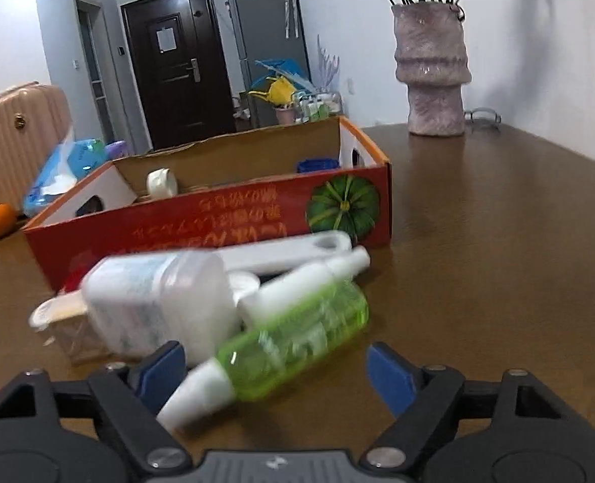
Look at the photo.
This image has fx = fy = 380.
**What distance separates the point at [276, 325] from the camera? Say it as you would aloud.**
nineteen centimetres

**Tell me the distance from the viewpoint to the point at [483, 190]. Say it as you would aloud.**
thirty-nine centimetres

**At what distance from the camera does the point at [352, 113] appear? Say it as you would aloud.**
one hundred ninety-four centimetres

